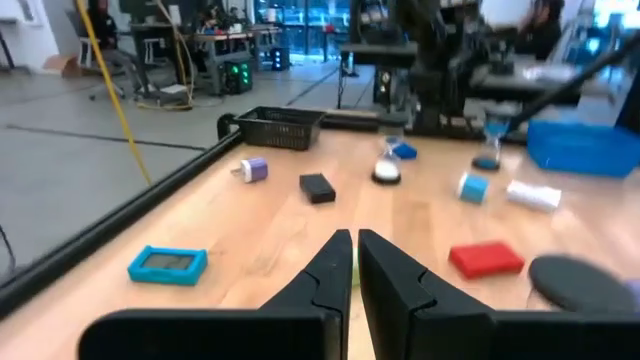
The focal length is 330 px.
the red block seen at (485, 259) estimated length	6.4 cm
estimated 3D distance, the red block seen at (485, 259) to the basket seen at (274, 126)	41.2 cm
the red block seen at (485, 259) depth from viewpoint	31.4 cm
